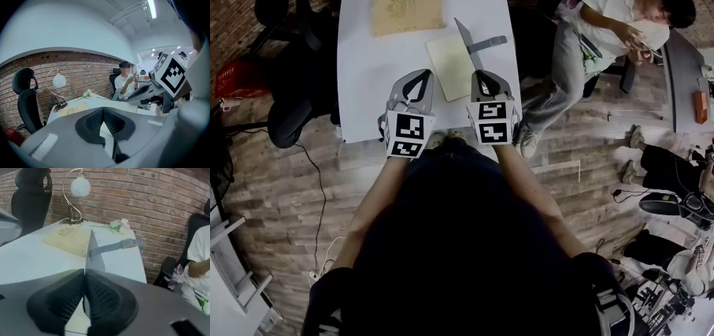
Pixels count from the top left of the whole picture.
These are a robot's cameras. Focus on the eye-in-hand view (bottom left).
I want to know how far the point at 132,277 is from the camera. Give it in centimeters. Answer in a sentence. The point at 132,277 has a depth from the camera of 34.2cm.
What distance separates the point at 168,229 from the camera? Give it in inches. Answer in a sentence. Along the camera's viewing axis, the point at 168,229 is 28.7in out.
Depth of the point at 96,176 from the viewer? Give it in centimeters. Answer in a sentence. Measured from the camera, the point at 96,176 is 55.2cm away.
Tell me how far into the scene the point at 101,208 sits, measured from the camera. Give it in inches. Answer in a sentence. Measured from the camera, the point at 101,208 is 27.5in away.
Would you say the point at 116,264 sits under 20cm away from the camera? no
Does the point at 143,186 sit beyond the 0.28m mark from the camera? yes
